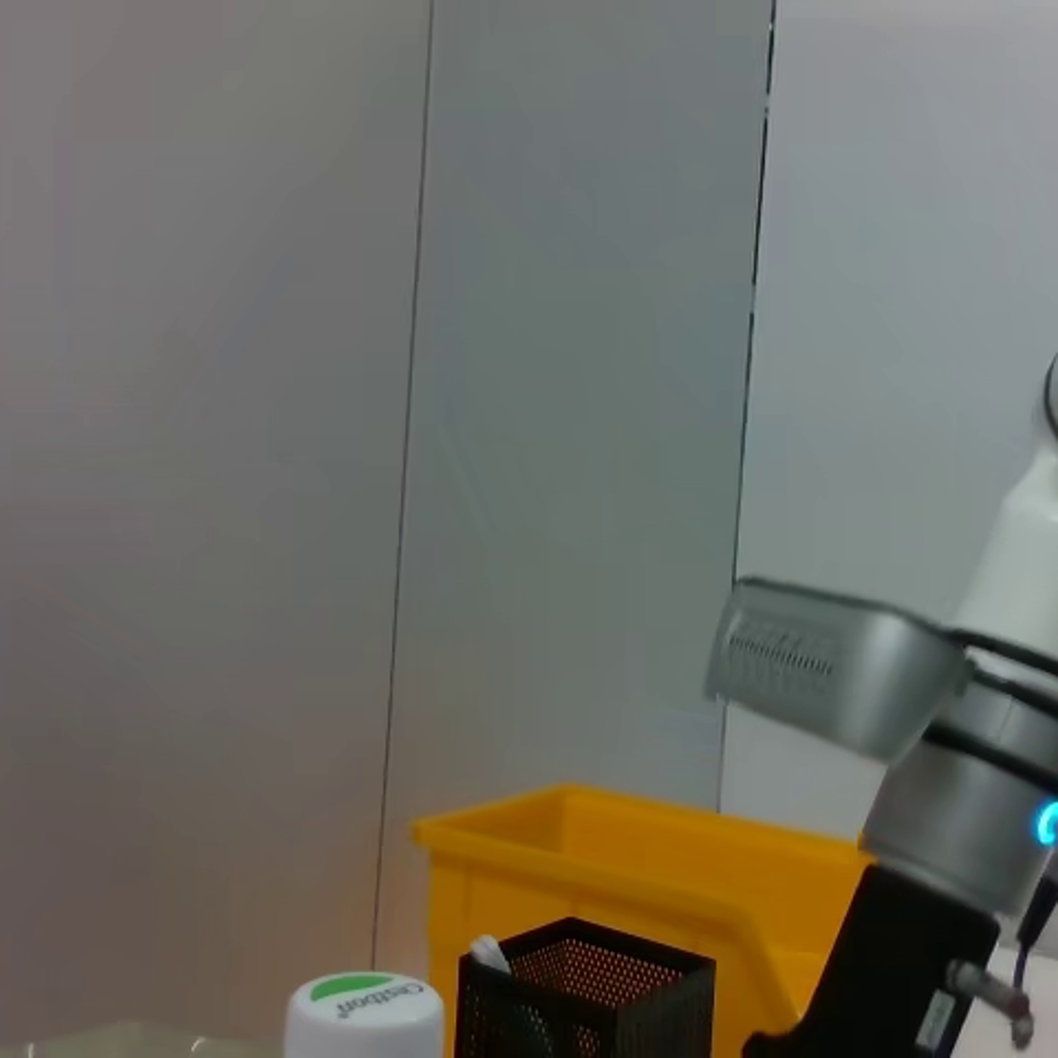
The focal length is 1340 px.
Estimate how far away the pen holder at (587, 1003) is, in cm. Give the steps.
Physical size: about 9.9 cm
Edges: (457, 988), (715, 988)
Size in pixels = 715 - 457 = 258 px
Depth = focal length * physical size / size in pixels = 1340 * 9.9 / 258 = 51.4 cm
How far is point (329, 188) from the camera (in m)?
0.654
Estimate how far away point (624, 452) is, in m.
0.906
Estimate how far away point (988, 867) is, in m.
0.423
